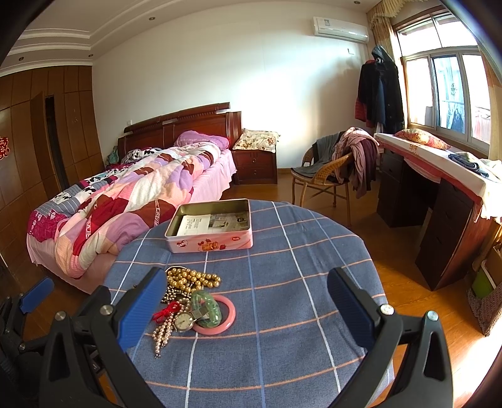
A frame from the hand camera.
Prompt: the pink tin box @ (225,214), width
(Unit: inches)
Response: 8.4 in.

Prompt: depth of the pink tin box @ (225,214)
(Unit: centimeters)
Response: 54.3 cm.

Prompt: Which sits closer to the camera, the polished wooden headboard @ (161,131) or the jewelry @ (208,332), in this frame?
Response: The jewelry.

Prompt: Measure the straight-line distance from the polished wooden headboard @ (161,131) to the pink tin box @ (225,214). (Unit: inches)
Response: 96.6 in.

